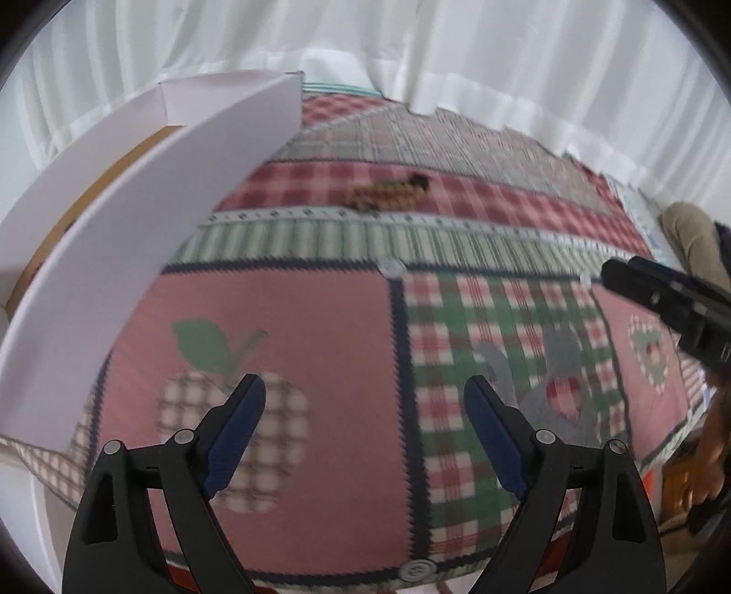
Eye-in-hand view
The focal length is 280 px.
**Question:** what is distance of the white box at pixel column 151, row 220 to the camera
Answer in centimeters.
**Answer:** 17.4 cm

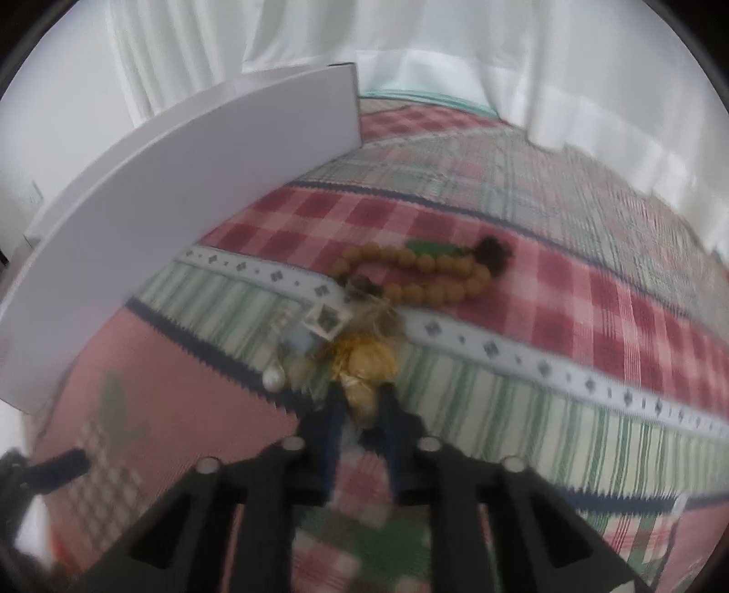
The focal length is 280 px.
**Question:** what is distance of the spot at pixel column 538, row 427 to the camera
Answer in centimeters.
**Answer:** 10.7 cm

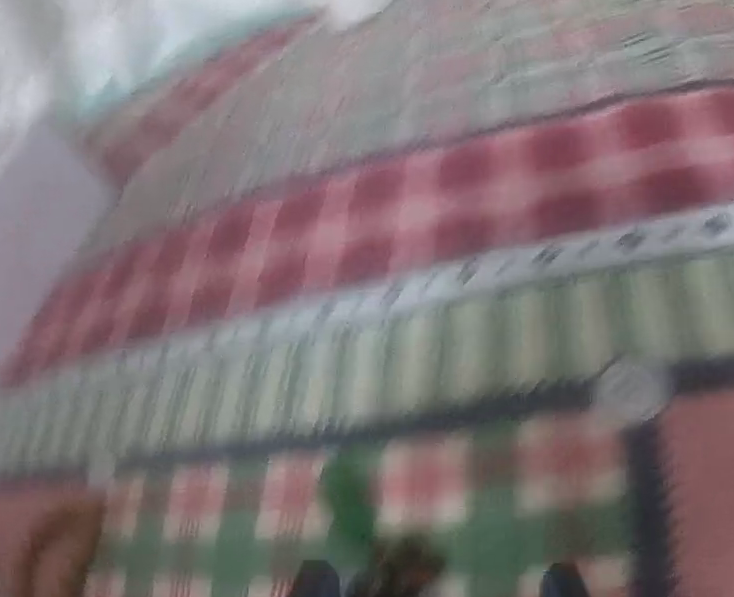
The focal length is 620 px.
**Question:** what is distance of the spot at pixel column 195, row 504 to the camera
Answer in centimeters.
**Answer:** 23.7 cm

